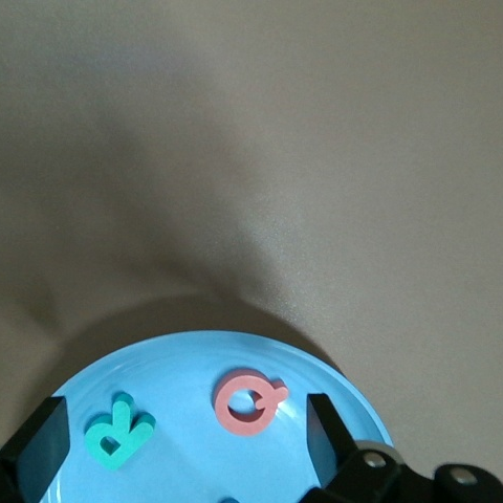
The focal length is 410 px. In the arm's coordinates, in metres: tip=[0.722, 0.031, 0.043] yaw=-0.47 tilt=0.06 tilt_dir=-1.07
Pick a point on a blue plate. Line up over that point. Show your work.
Blue plate: pixel (192, 367)
Spot straight below the gripper: (188, 363)
Offset right in the image ~ 0.001 m
Offset up in the image ~ -0.003 m
Image right, in the arm's axes = (cos(yaw), sin(yaw)) = (cos(-0.47), sin(-0.47)) = (0.892, -0.453)
Image up, in the arm's axes = (-sin(yaw), cos(yaw)) = (0.453, 0.892)
Move = offset right * image right + offset up * image up = 0.001 * (0.892, -0.453) + (-0.003) * (0.453, 0.892) = (0.000, -0.003) m
Target = tip + move = (0.722, 0.031) + (0.000, -0.003) = (0.722, 0.028) m
Length of the move = sqrt(0.000**2 + (-0.003)**2) = 0.003 m
Already lined up (within 0.02 m)? 0.003 < 0.02, so yes
